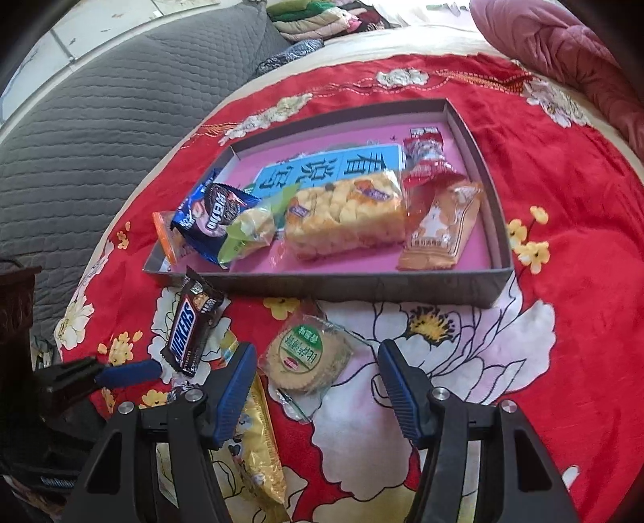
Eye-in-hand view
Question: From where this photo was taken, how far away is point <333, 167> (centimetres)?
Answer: I'd estimate 22.6cm.

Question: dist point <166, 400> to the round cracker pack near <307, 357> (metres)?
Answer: The distance is about 0.139m.

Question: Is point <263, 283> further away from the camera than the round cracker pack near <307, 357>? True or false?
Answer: True.

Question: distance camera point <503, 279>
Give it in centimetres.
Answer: It's 9.4cm away.

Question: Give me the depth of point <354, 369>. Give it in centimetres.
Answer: Roughly 12.7cm.

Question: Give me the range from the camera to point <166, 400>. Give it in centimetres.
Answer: I'd say 15.7cm.

